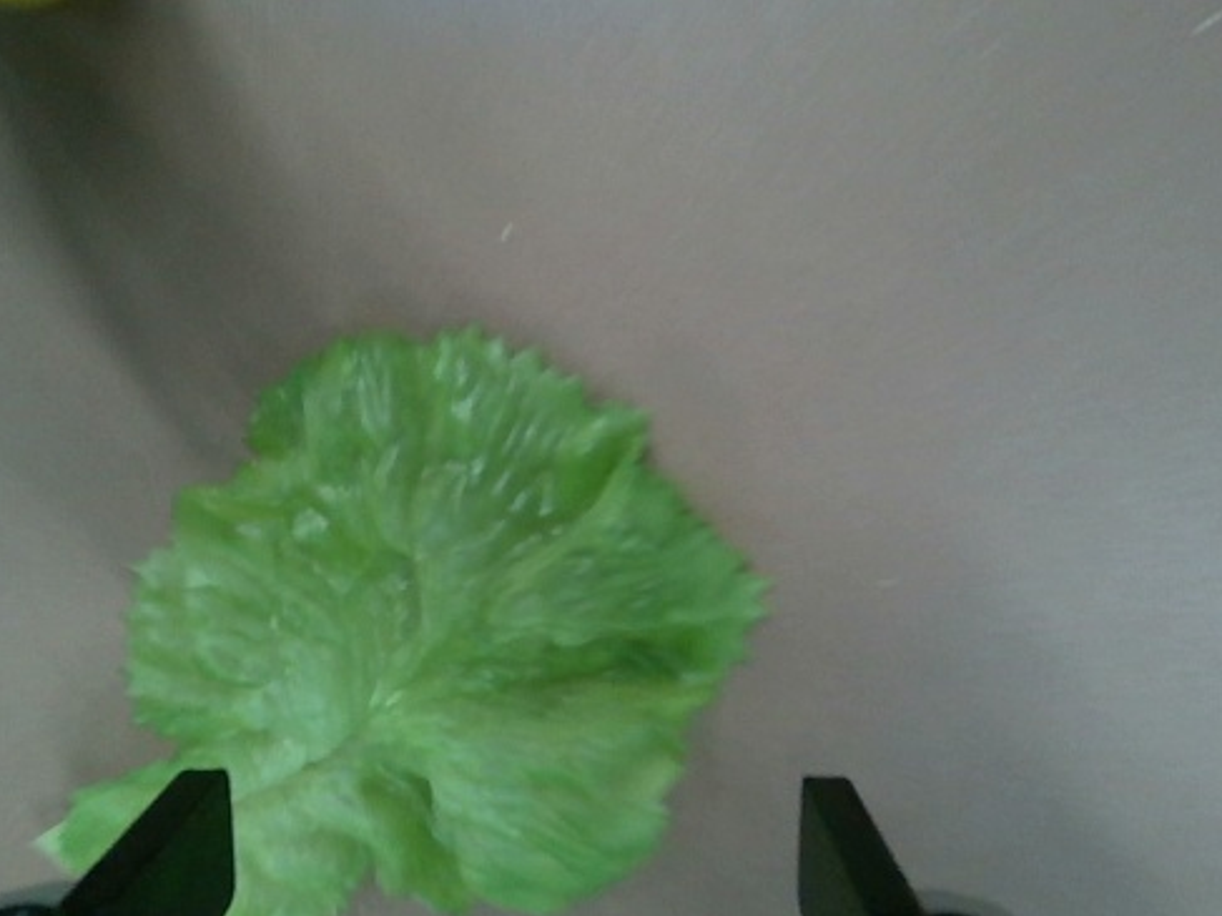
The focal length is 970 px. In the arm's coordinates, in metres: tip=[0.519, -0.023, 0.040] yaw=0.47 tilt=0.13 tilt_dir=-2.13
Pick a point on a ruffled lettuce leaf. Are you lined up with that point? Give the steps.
Ruffled lettuce leaf: at (445, 628)
Spot straight below the gripper: (549, 716)
Offset right in the image ≈ -0.021 m
Offset up in the image ≈ 0.016 m
Image right, in the arm's axes = (cos(yaw), sin(yaw)) = (cos(0.47), sin(0.47)) = (0.892, 0.453)
Image up, in the arm's axes = (-sin(yaw), cos(yaw)) = (-0.453, 0.892)
Move = offset right × image right + offset up × image up = -0.021 × (0.892, 0.453) + 0.016 × (-0.453, 0.892) = (-0.026, 0.005) m
Target = tip + move = (0.519, -0.023) + (-0.026, 0.005) = (0.493, -0.018) m
Length of the move = √((-0.026)² + 0.005²) = 0.026 m
Lined up (within 0.02 m)? 0.026 ≥ 0.02, so no
